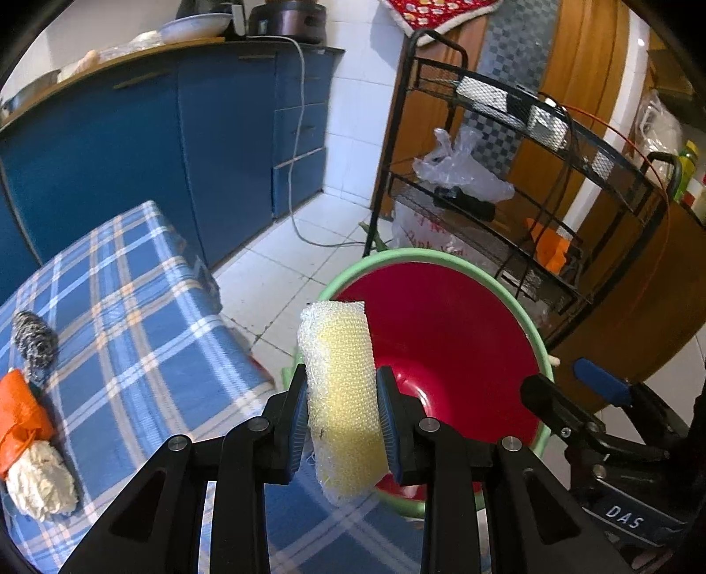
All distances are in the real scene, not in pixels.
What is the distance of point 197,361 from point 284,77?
0.98 meters

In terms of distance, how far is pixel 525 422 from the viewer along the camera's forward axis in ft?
0.67

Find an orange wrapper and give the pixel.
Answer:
[18,411]

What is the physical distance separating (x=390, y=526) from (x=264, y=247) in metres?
1.07

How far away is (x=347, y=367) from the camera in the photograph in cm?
10.6

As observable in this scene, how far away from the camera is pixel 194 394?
0.474 ft

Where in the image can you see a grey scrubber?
[34,340]

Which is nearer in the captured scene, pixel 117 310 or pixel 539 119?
pixel 117 310

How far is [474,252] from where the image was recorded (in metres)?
0.47

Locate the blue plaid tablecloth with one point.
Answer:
(133,318)

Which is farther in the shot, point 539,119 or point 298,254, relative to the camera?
point 298,254

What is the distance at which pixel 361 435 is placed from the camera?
98 mm

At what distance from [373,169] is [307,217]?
0.39m

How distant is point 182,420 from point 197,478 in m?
0.10

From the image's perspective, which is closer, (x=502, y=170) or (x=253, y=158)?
(x=253, y=158)

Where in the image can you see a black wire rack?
(530, 186)

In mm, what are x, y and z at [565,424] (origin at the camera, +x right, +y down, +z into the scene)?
(95, 53, 81)

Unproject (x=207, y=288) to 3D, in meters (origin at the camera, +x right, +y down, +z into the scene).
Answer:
(-0.240, -0.022, 0.425)

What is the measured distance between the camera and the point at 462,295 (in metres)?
0.29

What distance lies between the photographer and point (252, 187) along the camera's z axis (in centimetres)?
89.3

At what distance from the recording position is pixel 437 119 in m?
0.84

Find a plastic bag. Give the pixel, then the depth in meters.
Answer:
[459,168], 0.391 meters

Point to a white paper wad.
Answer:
(42, 484)
